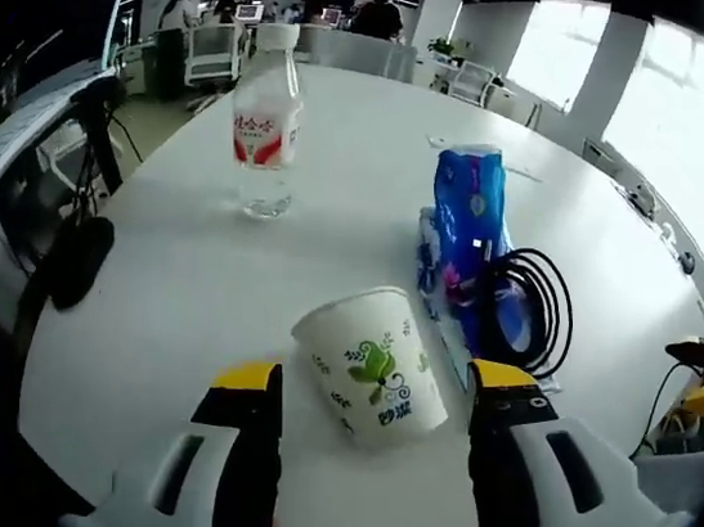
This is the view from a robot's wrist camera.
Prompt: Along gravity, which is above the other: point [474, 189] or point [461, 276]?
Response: Point [474, 189].

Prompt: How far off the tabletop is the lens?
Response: About 0.178 meters.

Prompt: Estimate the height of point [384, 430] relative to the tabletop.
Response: About 0.048 meters.

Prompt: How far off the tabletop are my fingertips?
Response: About 0.057 meters.

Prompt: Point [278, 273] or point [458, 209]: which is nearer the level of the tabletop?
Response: Point [278, 273].

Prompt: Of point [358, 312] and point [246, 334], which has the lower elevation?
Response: Point [246, 334].

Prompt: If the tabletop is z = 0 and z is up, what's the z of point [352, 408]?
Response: About 0.044 meters.

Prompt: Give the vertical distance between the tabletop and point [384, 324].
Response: About 0.061 meters.

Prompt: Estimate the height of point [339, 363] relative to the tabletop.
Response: About 0.051 meters.

